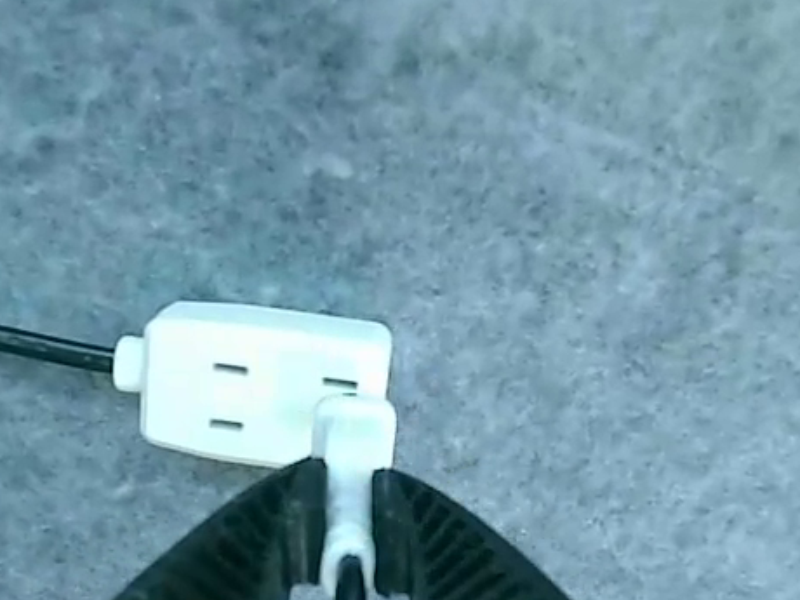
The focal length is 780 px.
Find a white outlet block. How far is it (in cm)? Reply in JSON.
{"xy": [247, 376], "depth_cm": 15.2}
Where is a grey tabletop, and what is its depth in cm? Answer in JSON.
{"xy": [663, 188], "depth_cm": 15.8}
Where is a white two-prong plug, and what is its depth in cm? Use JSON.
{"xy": [352, 432], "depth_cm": 14.2}
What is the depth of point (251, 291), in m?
0.167
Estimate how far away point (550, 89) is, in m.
0.154
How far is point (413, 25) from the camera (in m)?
0.151
